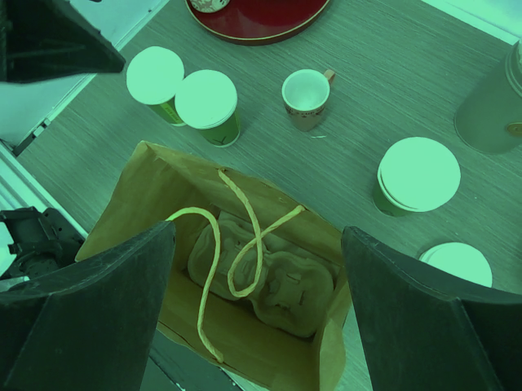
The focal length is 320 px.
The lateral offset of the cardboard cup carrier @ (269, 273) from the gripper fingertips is 0.5 in to the right.
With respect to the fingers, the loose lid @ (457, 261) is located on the right.
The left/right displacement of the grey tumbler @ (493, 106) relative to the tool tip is 12.1 in to the right.
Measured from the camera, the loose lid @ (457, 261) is 16.9 in away.
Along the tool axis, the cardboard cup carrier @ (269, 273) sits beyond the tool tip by 5.3 in.
